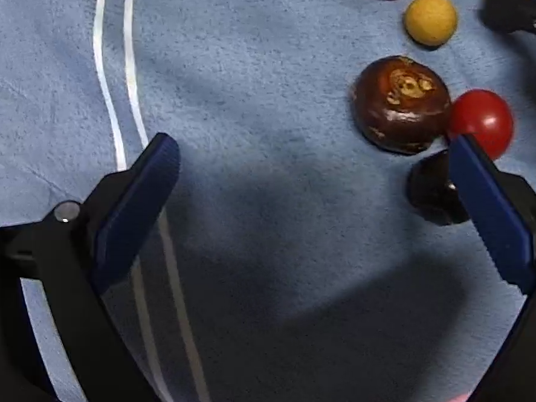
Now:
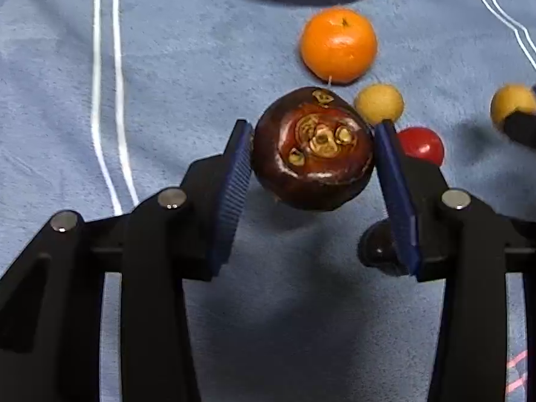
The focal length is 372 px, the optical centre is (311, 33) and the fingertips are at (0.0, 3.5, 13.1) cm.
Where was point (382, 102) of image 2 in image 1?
[437, 11]
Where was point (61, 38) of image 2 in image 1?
out of view
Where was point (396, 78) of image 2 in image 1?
out of view
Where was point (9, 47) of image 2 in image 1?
out of view
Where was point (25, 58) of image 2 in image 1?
out of view
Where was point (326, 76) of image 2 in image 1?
out of view
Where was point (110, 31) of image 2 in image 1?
out of view
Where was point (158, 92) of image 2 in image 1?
out of view
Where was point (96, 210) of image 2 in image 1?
[92, 138]
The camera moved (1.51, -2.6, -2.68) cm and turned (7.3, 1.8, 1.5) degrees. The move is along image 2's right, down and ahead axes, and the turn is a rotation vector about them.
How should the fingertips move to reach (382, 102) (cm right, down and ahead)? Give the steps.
Match in image 1: (437, 11)
Lens distortion: small
Corrected for the turn = (437, 11) rotated by (-7.3, -1.8, -1.5) degrees = (424, 55)
Disparity in y = 55 − 102 = -47 px
Pixels from centre = 55 − 33 = 22 px
Depth = (focal length × move down − pixels from centre × move ahead) / disparity = (372 × (-2.6) − 22 × (-2.68)) / (-47) = (-967.2 − (-58.96)) / (-47) = -908.24 / (-47) = 19.3 cm
Right of the camera = (x − centre x) × depth / focal length = (382 − 311) × 19.3 / 372 = 3.7 cm
Down from the camera = (y − centre y) × depth / focal length = (102 − 33) × 19.3 / 372 = 3.6 cm
Offset = (right, down, depth) − fingertips = (3.7, 3.6, 19.3) − (0.0, 3.5, 13.1) = (3.7, 0.1, 6.2) cm
Between the fingers? no
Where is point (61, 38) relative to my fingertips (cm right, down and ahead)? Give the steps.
Match in image 1: out of view, so can't triangulate
Estimated depth ≈ 18.3 cm
Right of the camera ≈ -14.7 cm
Down from the camera ≈ 0.3 cm
Offset = (right, down, depth) − fingertips = (-14.7, 0.3, 18.3) − (0.0, 3.5, 13.1) = (-14.7, -3.2, 5.2) cm
Between the fingers? no
